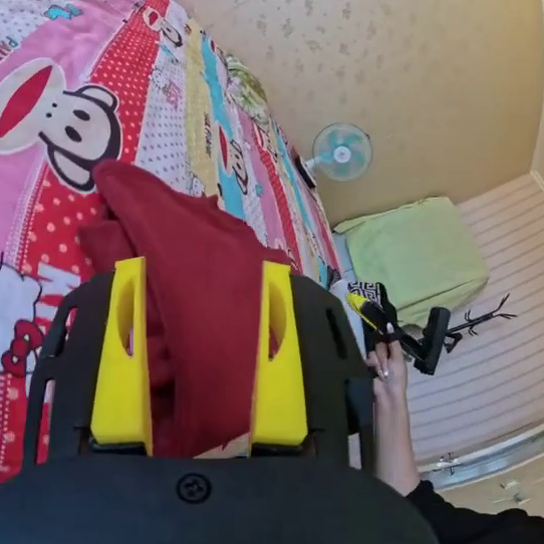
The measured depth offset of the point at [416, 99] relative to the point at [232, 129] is eighty-one centimetres.
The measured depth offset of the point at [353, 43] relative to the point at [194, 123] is seventy centimetres.
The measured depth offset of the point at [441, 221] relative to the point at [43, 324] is two hundred seventeen centimetres.
